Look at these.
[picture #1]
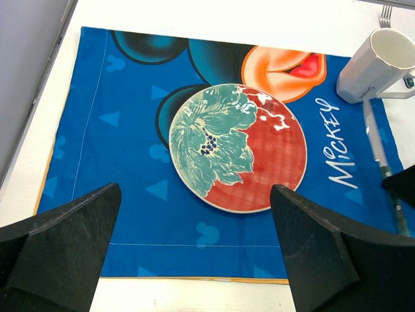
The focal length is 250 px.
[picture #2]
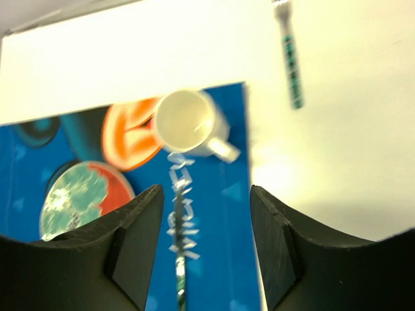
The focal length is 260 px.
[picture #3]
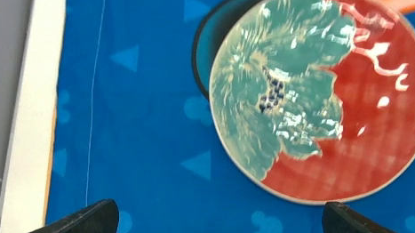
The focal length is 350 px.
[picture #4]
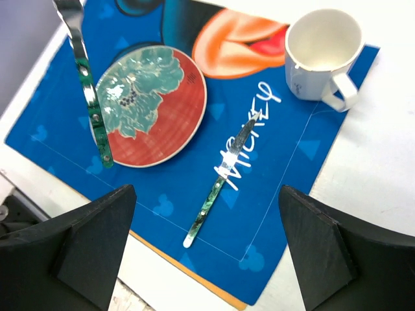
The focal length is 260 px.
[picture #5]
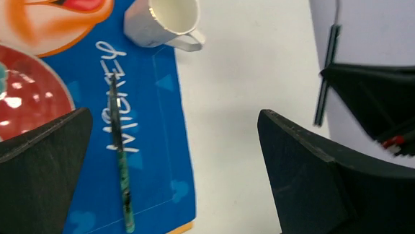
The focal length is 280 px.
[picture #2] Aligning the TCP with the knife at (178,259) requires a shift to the left.
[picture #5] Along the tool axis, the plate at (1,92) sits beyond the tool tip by 119mm.
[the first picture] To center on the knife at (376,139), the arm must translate right.
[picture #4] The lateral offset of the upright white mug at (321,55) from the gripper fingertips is 154mm to the right.
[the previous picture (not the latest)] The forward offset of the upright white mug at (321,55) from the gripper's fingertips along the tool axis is 242mm.
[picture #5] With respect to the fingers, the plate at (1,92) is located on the left.
